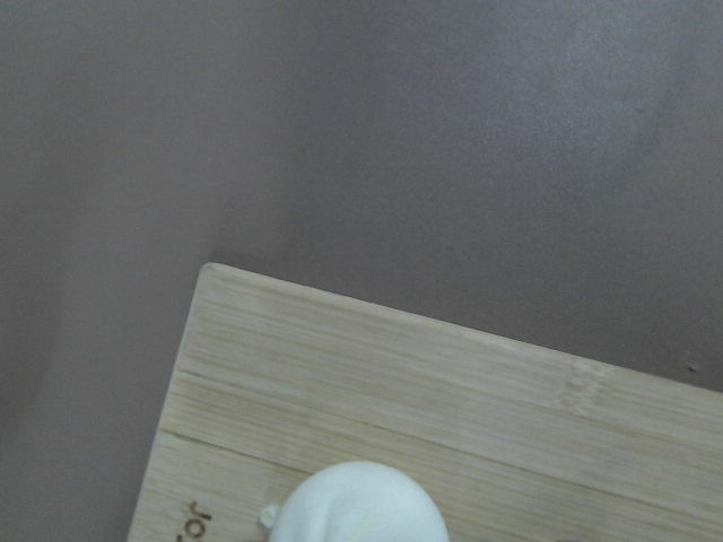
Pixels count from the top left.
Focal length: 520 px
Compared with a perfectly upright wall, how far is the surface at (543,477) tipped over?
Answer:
89°
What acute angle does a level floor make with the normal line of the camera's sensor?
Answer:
84°
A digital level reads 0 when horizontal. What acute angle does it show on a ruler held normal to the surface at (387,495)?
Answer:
33°
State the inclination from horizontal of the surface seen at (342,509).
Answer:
47°
